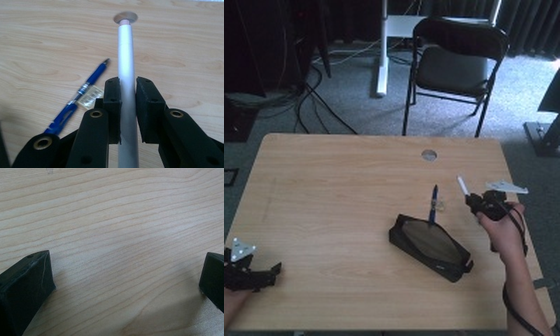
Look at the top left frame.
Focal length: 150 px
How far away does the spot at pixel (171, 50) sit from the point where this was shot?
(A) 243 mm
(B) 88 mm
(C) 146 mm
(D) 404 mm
A
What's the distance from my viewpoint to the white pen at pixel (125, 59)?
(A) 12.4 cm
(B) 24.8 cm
A
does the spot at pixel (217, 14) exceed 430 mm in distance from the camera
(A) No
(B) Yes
A
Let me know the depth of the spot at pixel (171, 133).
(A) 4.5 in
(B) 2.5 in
B
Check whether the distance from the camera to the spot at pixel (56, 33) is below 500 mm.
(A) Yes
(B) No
A
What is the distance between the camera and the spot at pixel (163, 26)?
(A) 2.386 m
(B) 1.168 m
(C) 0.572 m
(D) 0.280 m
D
